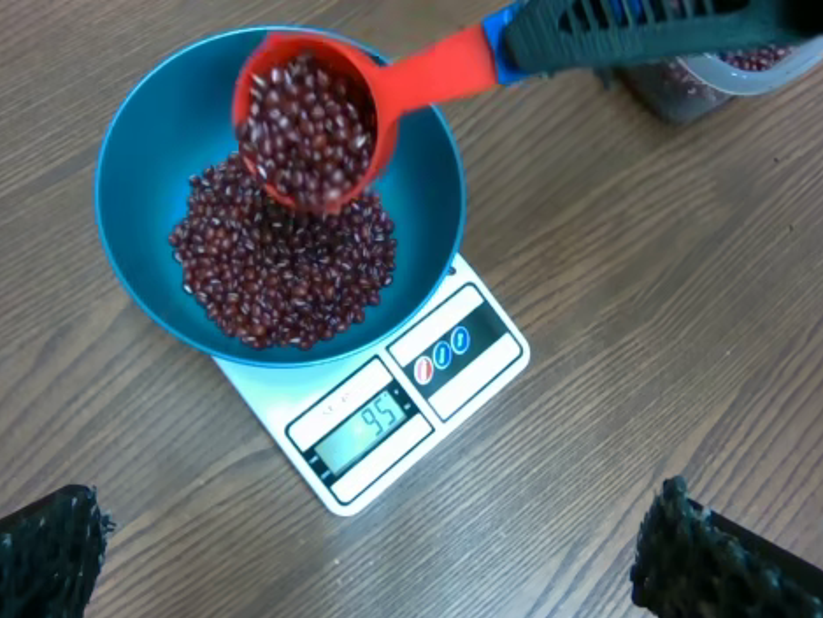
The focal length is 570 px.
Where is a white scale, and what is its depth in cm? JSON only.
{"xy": [362, 411], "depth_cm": 32.2}
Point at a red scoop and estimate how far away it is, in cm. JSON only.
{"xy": [446, 72], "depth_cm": 18.8}
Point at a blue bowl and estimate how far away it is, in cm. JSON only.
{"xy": [171, 137], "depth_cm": 29.1}
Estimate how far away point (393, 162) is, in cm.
32.0
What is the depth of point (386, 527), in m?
0.327
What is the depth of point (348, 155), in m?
0.212
